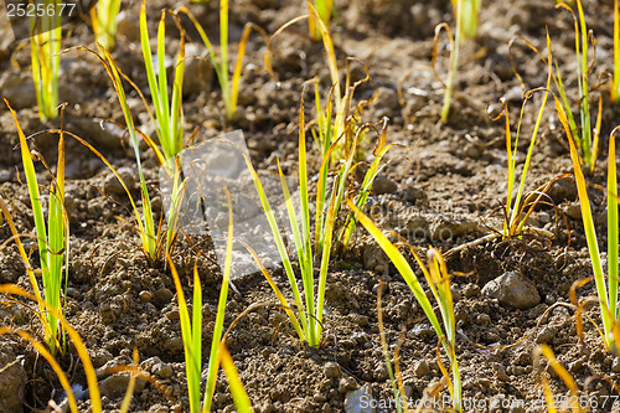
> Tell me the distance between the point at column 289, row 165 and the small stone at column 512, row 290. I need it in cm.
26.9 centimeters.
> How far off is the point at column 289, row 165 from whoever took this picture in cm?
96.6 centimeters.
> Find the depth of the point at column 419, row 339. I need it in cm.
76.9 centimeters.
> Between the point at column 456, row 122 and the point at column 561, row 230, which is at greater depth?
The point at column 456, row 122.
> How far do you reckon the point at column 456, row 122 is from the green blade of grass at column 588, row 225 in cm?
32.2 centimeters.
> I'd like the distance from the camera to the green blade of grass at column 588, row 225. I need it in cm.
71.0 centimeters.
